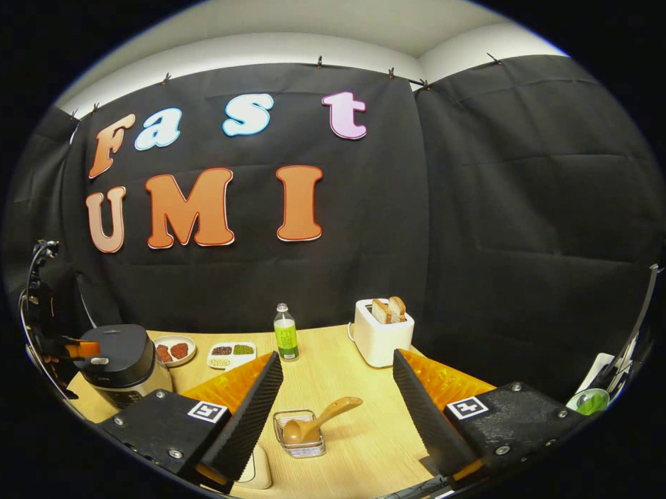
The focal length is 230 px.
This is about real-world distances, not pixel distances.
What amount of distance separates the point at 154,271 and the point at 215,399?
88.0cm

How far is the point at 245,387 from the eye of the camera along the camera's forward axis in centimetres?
9.3

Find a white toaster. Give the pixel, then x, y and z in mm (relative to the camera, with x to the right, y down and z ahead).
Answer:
(380, 326), at (112, 208, 499)

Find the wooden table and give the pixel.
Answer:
(368, 448)

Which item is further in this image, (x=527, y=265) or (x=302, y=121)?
(x=302, y=121)

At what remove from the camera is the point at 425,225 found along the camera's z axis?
91.5cm

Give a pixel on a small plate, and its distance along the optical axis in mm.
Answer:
[175,350], 553 mm

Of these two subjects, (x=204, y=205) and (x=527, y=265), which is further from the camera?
(x=204, y=205)

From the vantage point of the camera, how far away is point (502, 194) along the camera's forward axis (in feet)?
1.94

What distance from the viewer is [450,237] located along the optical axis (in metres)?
0.81

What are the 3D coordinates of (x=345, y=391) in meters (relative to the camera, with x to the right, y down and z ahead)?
(0.029, 0.384, 0.439)

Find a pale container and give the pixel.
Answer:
[257,469]

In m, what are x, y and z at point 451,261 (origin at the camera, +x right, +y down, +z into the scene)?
(0.469, 0.051, 0.804)

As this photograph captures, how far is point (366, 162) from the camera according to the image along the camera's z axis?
81.4cm

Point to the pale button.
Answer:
(100, 360)

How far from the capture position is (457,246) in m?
0.78

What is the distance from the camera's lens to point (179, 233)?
68.3cm

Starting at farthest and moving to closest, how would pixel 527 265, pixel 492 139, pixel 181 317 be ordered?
pixel 181 317 > pixel 492 139 > pixel 527 265

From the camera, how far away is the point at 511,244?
1.882 feet

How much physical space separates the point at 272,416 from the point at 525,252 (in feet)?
2.85

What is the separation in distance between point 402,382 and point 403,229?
2.747ft

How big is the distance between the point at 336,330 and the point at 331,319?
0.358 feet

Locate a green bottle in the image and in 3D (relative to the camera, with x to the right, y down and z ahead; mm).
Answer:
(284, 333), at (-133, 260, 564)
